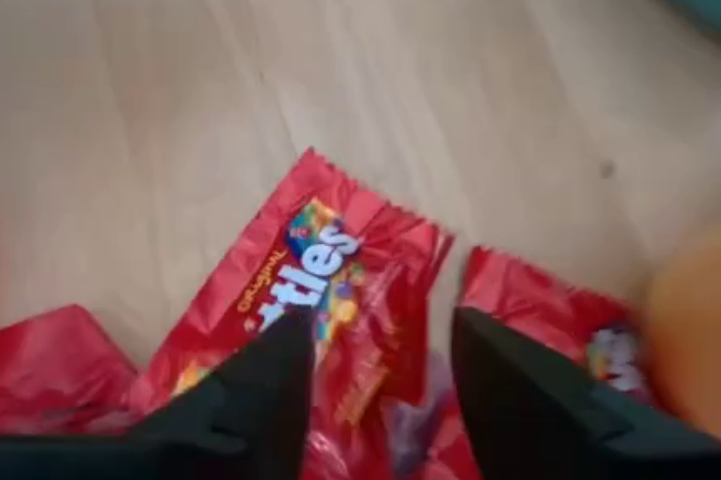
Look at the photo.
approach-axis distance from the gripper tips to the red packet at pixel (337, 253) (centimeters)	4
